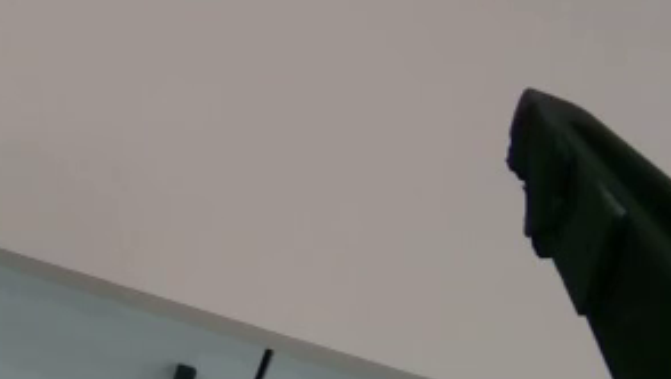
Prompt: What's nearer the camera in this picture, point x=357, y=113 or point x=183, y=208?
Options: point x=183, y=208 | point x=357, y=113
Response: point x=183, y=208

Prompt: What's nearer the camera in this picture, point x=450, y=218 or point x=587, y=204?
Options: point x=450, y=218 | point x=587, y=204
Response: point x=587, y=204

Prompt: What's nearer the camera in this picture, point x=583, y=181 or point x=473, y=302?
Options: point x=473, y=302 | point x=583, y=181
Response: point x=583, y=181

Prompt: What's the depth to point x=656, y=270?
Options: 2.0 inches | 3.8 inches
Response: 3.8 inches

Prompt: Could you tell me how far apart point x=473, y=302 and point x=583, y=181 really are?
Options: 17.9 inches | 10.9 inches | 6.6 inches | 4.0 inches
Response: 10.9 inches

